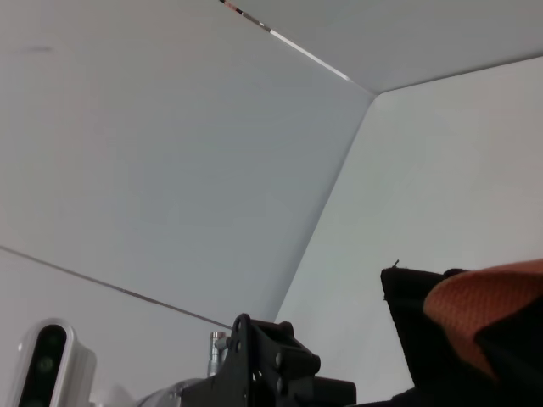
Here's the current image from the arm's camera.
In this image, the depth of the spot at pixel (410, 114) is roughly 649 mm.
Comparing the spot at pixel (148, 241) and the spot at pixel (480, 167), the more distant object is the spot at pixel (148, 241).
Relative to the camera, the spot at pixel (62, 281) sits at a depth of 648 mm.
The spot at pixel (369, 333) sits 548 mm from the camera.
